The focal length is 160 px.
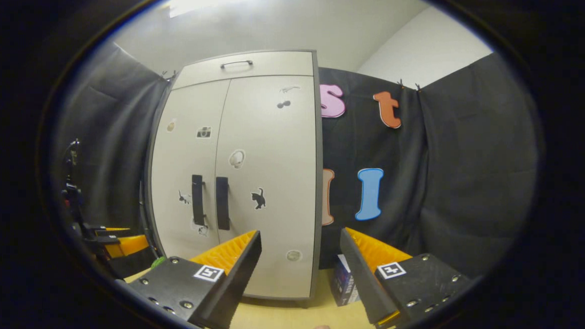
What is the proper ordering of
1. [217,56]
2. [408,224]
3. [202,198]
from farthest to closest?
[408,224], [217,56], [202,198]

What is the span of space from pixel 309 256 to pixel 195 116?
544 millimetres

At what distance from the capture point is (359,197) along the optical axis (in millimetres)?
768

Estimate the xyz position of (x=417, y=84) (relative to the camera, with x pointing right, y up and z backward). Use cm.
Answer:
(99.3, 73.5, -84.0)

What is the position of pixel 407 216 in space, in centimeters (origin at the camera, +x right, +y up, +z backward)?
(70.1, -36.2, -75.2)

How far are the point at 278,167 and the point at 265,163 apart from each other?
0.032m

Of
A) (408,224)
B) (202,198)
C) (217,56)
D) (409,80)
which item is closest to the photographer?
(202,198)

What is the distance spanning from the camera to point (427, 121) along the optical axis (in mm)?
740

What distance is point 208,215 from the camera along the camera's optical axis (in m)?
0.366

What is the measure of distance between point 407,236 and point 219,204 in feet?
3.570

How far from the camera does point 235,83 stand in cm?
41.1

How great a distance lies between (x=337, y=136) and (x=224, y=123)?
0.564 meters

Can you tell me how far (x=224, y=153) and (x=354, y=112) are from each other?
0.706 m

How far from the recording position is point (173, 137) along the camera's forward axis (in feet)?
1.255

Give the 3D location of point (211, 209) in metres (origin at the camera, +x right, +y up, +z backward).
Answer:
(-0.212, -0.133, -0.368)

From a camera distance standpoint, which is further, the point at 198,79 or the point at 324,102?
the point at 324,102

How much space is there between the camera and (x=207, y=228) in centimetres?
36.3

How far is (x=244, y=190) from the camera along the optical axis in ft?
1.231

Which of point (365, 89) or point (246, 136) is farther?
point (365, 89)

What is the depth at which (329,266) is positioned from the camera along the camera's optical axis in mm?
739

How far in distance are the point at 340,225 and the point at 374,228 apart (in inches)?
8.68

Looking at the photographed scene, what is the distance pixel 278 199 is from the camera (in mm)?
375

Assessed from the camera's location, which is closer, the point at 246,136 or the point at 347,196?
the point at 246,136
